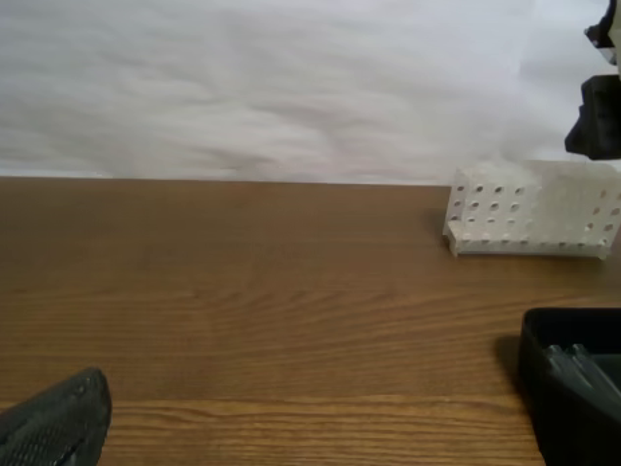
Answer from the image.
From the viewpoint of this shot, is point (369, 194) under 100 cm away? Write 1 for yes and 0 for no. 1
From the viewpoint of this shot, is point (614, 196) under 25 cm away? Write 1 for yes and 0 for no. 0
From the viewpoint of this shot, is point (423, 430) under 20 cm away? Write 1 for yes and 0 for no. 0
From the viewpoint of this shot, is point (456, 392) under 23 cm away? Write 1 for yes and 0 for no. 0
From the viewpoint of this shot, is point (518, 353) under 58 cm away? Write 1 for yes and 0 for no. 1
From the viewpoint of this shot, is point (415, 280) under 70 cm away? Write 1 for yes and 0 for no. 1
